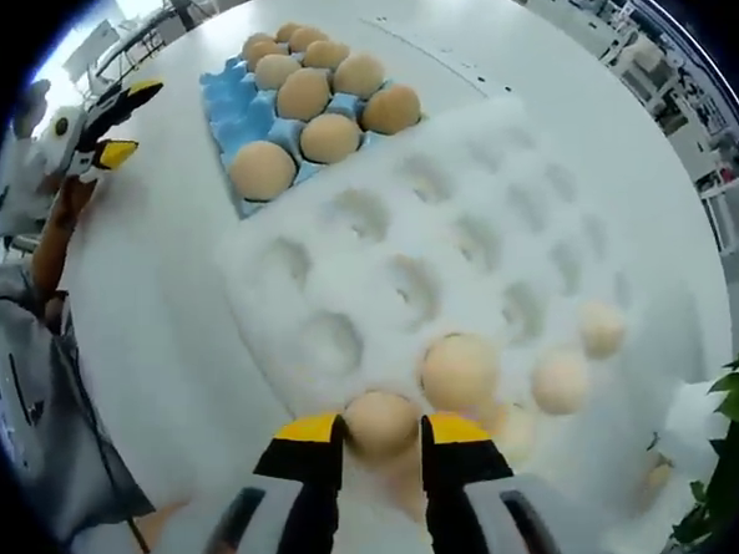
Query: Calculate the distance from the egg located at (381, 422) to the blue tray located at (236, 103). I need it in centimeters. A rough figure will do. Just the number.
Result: 27
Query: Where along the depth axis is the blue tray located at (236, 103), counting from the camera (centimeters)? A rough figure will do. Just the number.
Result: 18
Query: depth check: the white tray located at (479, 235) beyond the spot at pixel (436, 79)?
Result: No
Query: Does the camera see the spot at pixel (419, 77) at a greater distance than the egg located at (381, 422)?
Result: Yes
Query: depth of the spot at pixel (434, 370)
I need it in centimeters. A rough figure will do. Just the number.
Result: 12
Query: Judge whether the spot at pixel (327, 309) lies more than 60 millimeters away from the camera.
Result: Yes
